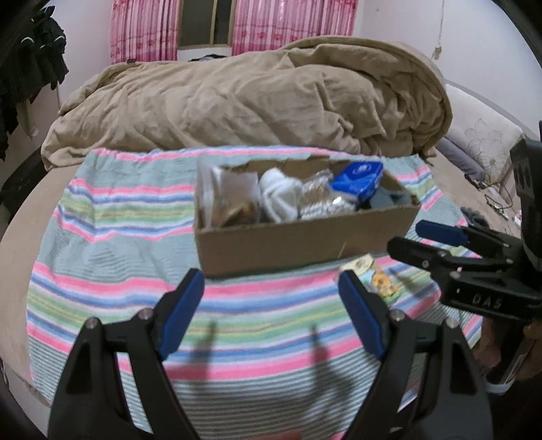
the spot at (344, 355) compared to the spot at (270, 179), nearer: the spot at (344, 355)
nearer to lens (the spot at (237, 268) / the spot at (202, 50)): the spot at (237, 268)
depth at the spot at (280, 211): 19.4 centimetres
